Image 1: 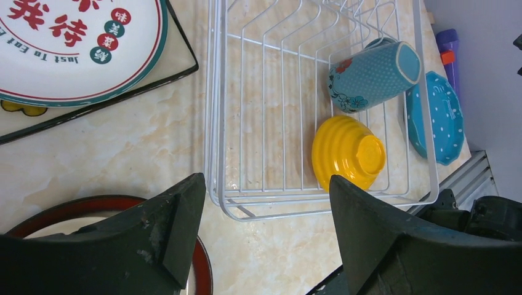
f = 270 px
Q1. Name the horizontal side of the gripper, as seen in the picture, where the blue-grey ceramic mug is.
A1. right

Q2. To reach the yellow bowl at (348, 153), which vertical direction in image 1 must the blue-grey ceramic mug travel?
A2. down

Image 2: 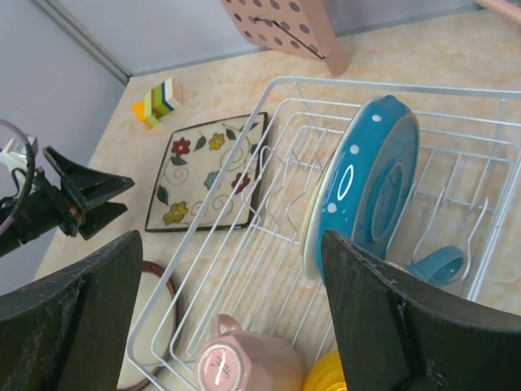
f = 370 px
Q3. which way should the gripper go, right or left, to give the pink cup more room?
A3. left

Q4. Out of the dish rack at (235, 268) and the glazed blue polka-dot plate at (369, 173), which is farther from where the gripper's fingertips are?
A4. dish rack

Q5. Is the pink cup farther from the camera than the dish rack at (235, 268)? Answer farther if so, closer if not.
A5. closer

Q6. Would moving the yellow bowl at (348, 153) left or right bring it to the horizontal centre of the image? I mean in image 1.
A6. left

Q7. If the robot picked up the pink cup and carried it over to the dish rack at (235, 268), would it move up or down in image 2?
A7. up

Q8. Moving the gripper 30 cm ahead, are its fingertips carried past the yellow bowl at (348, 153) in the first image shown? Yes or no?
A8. Yes.

